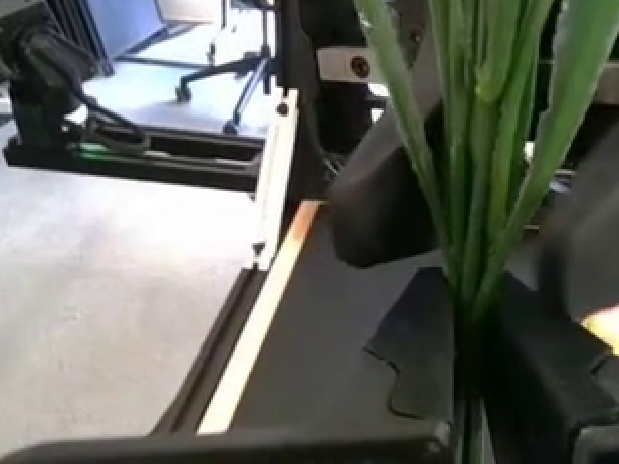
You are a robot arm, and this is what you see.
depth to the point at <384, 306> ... 50cm
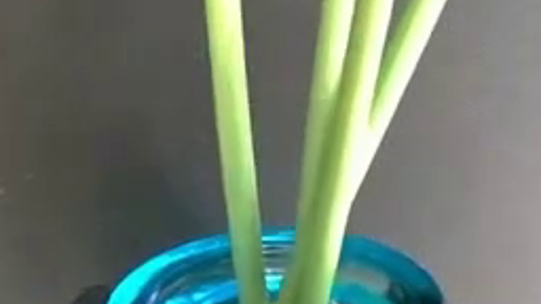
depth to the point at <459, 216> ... 14cm
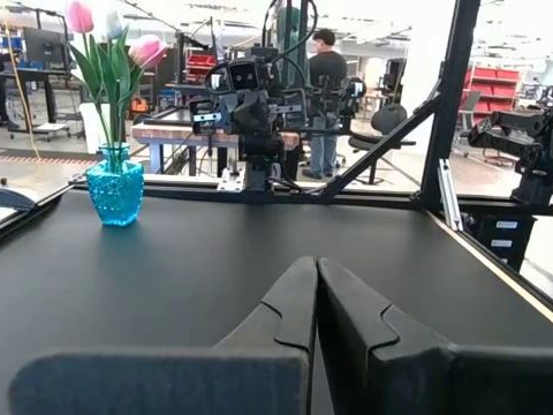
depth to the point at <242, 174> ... 87cm
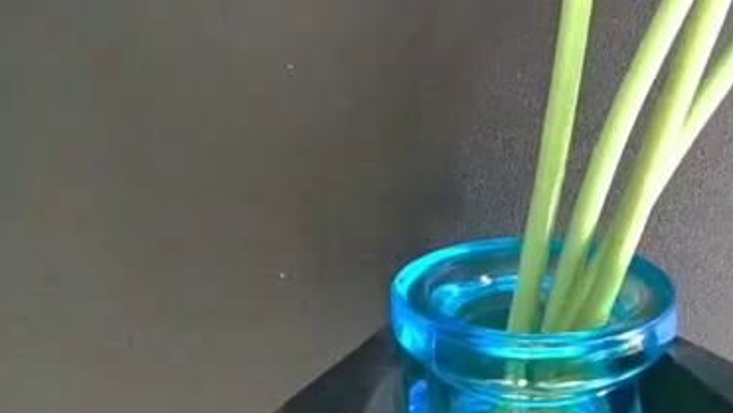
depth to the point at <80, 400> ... 16cm
